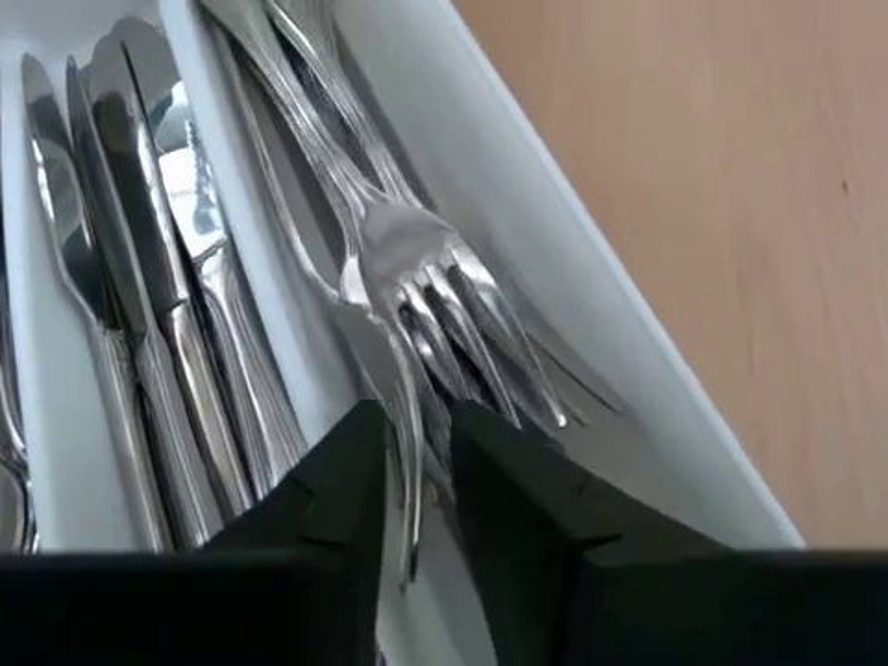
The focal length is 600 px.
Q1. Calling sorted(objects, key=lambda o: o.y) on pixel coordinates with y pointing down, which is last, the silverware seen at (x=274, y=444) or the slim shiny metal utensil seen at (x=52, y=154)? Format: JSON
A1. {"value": "the silverware"}

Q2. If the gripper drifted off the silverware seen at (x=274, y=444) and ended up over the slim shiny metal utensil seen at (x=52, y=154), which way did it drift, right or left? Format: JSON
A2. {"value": "left"}

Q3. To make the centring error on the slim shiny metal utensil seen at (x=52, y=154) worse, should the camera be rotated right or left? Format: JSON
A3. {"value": "right"}

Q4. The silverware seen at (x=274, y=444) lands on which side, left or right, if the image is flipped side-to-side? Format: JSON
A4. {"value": "right"}

